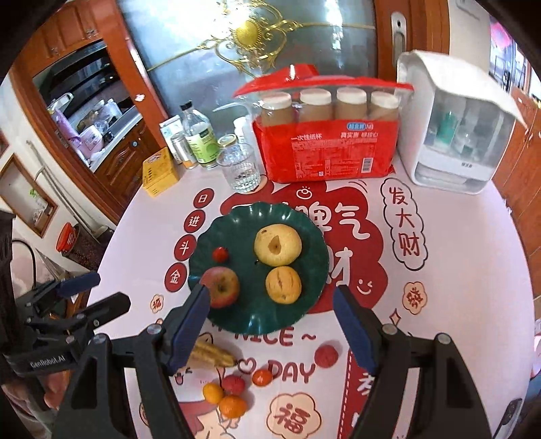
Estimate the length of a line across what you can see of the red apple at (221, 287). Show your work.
Real size ≈ 6.2 cm
Opposite edges: (212, 267), (230, 305)
Size in the image = sqrt((230 - 212)^2 + (305 - 267)^2) = 42 px
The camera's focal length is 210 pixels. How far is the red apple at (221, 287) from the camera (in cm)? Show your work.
Distance from the camera = focal length * real size / size in the image = 210 * 6.2 / 42 = 31.0 cm
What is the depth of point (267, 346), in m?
0.279
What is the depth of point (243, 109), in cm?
47.8
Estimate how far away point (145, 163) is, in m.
0.571
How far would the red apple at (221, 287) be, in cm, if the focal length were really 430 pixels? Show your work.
Distance from the camera = focal length * real size / size in the image = 430 * 6.2 / 42 = 63.5 cm
